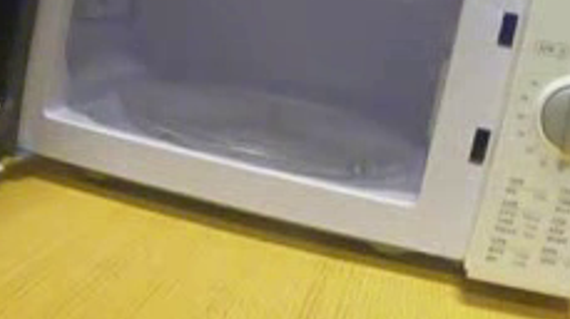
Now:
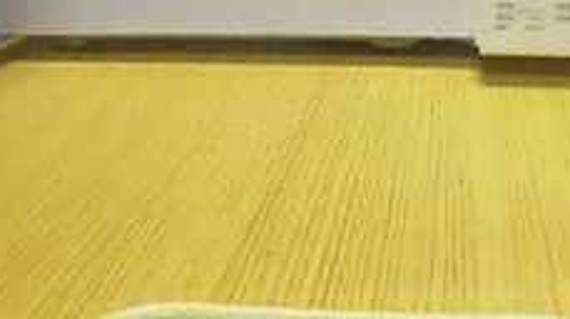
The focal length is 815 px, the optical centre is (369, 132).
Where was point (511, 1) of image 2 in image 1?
[505, 238]
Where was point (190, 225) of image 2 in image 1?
out of view
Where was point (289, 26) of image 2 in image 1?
[298, 209]
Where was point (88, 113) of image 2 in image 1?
[107, 252]
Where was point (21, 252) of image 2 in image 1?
out of view
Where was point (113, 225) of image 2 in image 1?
out of view
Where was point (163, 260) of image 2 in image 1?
out of view
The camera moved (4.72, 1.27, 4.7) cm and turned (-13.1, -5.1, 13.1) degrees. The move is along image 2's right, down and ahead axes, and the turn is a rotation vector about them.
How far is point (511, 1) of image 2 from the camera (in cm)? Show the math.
Same point in image 1: (505, 238)
Lens distortion: too large to triangulate
Depth ≈ 42.2 cm
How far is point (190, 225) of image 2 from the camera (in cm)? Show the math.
Same point in image 1: out of view, so can't triangulate
Depth ≈ 28.7 cm
